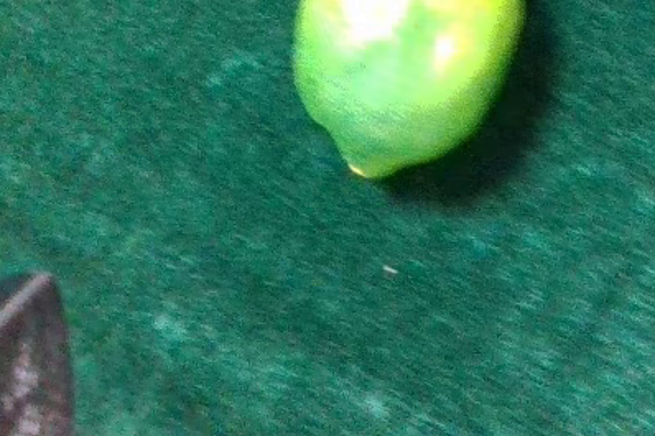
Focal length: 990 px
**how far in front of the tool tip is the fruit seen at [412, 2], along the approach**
15.3 centimetres.

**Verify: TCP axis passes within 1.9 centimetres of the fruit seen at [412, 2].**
Yes.

